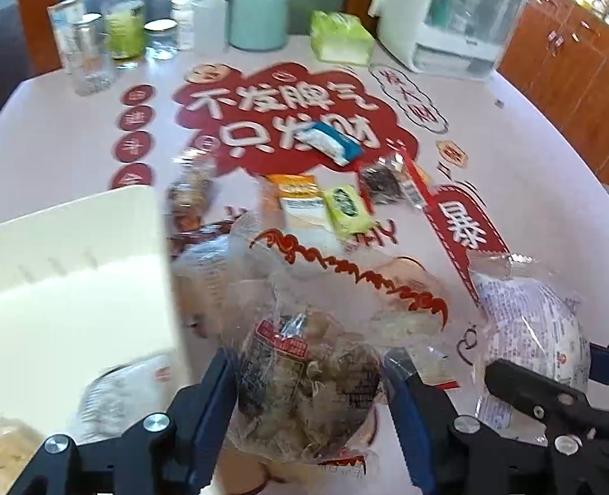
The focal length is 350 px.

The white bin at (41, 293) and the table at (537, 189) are 27 in apart.
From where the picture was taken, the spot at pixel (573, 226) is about 18 in away.
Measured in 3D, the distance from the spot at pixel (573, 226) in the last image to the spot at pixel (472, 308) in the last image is 12 in.
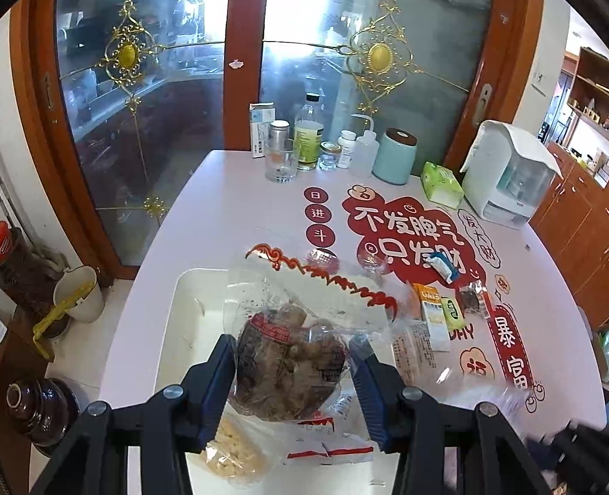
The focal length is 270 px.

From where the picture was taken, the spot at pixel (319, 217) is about 22 in away.
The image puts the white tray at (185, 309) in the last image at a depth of 12 in.
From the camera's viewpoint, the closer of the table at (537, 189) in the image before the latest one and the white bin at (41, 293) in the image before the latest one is the white bin.
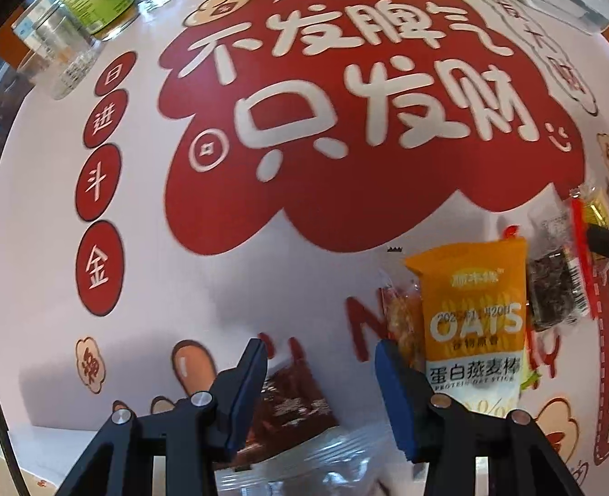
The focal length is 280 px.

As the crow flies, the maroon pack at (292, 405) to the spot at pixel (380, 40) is 10 in.
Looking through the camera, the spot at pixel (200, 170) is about 6 in away.
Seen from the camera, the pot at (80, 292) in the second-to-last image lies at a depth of 36 in.
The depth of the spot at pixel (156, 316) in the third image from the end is 11 in.
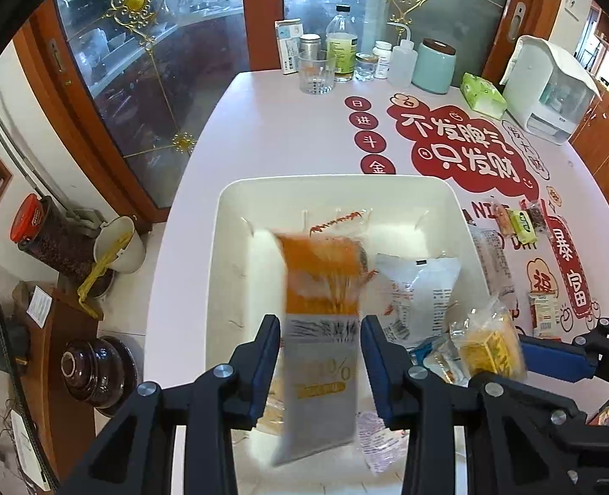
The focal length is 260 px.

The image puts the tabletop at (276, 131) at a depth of 17 in.
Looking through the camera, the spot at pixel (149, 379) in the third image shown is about 5 in away.
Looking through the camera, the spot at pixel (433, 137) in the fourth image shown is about 17 in away.
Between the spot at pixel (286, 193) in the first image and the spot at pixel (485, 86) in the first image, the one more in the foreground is the spot at pixel (286, 193) in the first image.
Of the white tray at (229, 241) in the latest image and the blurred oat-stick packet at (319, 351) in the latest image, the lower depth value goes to the blurred oat-stick packet.
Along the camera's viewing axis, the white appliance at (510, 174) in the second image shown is 23 in out.
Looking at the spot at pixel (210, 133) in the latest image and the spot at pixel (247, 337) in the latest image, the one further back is the spot at pixel (210, 133) in the latest image.
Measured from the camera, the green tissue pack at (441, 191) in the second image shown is 26 in away.
